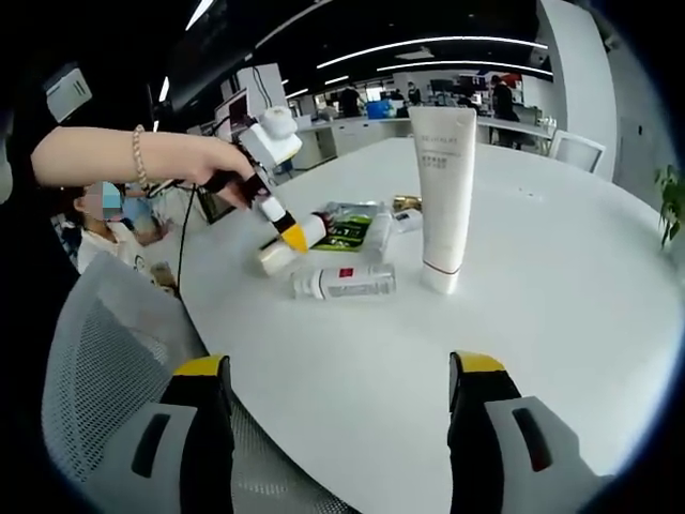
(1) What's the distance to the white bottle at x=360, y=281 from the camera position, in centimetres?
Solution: 24.1 centimetres
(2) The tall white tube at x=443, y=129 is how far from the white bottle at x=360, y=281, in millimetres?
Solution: 170 millimetres
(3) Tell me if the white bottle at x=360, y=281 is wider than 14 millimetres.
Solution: yes
